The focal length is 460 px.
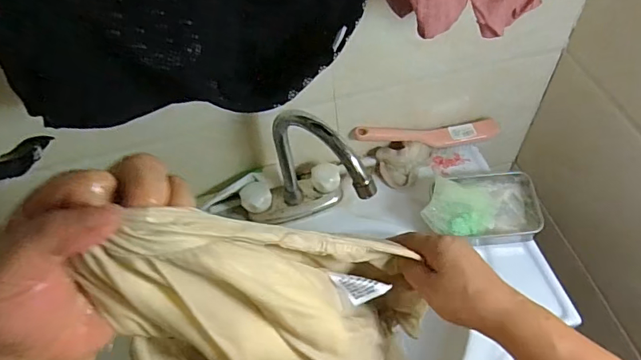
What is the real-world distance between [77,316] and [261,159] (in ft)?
1.432

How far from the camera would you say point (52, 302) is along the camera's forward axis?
23.1 cm

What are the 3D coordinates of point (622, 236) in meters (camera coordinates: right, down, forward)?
(0.463, 0.087, 0.650)

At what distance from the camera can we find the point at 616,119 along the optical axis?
1.891 feet

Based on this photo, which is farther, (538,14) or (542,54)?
(542,54)

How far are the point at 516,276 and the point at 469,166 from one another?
18.1 cm

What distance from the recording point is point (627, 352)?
0.687m

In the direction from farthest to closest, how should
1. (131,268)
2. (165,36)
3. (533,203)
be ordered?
(533,203)
(165,36)
(131,268)

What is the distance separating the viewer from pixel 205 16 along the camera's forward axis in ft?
1.101

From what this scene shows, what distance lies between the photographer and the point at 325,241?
316mm

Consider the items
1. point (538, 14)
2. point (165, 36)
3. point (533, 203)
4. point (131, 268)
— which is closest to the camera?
point (131, 268)

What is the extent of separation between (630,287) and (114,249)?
0.727 metres

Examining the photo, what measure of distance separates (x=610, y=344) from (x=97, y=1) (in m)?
0.834

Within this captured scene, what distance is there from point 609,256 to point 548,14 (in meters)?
0.404

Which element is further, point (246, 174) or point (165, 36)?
point (246, 174)

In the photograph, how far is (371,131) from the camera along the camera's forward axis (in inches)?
26.10

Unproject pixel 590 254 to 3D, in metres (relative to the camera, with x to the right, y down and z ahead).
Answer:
(0.458, 0.128, 0.729)

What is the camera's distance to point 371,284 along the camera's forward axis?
362 millimetres

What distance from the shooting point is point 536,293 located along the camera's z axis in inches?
22.82

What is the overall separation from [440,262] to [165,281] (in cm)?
21.5

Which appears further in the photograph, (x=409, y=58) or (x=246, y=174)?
(x=246, y=174)

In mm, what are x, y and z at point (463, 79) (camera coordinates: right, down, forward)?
(207, -145, 629)

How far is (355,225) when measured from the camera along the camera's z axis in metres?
0.666
